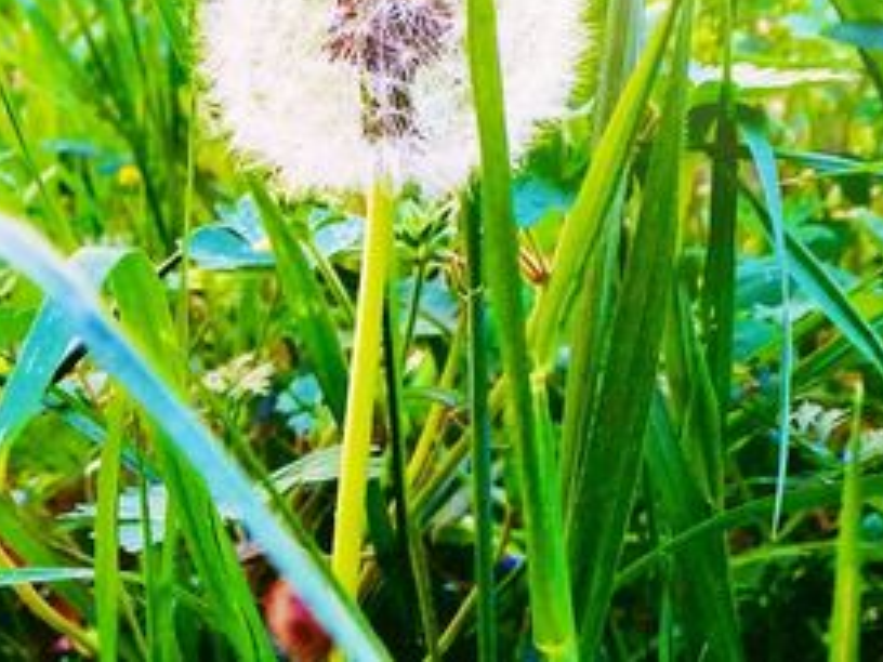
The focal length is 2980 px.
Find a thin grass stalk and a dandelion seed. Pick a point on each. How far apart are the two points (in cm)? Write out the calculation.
Thin grass stalk: at (478, 436), depth ≈ 34.5 cm
Dandelion seed: at (381, 21), depth ≈ 36.0 cm
Difference in the image plane ≈ 5.0 cm
Depth difference = 36.0 − 34.5 = 1.5 cm
Total distance = √(difference in the image plane² + depth difference²) = √(5.0² + 1.5²) = 5.2 cm
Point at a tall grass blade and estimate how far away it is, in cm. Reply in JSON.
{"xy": [848, 546], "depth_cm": 32.2}
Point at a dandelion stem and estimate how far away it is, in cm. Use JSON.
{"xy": [361, 384], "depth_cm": 35.3}
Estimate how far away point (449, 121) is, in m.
0.364
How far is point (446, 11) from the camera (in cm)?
35.9
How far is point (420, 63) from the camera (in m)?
0.359
